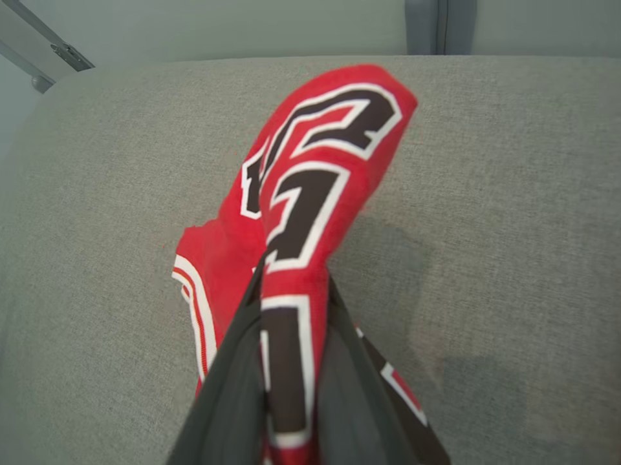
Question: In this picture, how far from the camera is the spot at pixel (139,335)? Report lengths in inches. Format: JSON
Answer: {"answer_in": 9.3}

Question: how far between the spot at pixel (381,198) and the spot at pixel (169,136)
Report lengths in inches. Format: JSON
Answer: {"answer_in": 8.7}

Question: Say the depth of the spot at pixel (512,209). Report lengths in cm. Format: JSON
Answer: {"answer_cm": 20.3}

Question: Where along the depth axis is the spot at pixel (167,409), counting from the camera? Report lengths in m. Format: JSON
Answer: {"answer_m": 0.216}

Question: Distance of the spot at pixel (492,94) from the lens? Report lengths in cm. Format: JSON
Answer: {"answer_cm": 23.4}

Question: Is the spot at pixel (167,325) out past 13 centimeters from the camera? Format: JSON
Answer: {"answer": true}

